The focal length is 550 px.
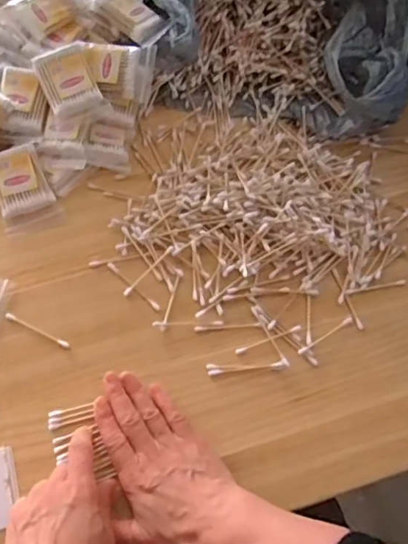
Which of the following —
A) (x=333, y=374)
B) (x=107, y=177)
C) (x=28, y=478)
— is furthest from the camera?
(x=107, y=177)

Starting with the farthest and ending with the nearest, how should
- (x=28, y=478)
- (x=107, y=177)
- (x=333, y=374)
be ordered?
(x=107, y=177) → (x=333, y=374) → (x=28, y=478)

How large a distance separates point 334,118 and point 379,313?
231 millimetres

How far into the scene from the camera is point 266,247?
55.9 cm

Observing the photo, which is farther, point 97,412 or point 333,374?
point 333,374

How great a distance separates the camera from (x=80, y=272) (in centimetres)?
53.7

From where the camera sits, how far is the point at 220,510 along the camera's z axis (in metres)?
0.415

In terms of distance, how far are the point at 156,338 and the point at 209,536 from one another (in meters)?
0.178

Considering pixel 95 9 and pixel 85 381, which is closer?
pixel 85 381

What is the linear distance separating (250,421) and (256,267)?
0.151m

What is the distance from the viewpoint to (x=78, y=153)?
0.567m

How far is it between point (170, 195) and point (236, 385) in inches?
8.18

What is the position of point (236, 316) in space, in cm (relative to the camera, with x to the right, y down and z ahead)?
(3.0, 4.3, 53.9)

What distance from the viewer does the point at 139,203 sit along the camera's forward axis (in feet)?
1.892

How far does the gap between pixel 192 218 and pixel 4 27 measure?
305 mm

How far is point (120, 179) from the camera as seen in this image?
59.5cm

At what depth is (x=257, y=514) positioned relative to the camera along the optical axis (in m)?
0.405

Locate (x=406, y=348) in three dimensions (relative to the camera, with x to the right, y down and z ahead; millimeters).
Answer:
(190, 72, 545)

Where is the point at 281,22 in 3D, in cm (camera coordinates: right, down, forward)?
(9.2, -29.8, 66.9)

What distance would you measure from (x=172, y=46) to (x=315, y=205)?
234 mm

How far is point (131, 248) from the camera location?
1.815 ft

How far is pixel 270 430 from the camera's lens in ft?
1.625

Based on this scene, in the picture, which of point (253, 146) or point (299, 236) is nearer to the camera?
point (299, 236)
